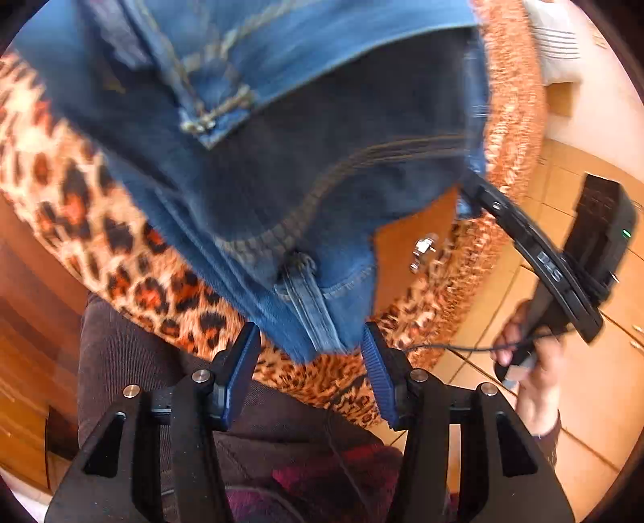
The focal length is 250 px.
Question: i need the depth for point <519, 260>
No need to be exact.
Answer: 0.68 m

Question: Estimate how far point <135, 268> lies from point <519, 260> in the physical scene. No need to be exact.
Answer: 1.03 m

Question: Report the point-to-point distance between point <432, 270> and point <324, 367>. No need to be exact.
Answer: 0.17 m

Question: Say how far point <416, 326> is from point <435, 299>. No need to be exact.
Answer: 0.05 m

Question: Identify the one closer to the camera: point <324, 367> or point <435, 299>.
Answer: point <324, 367>

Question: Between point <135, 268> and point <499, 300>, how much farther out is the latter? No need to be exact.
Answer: 0.54 m

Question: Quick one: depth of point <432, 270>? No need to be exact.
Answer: 0.28 m

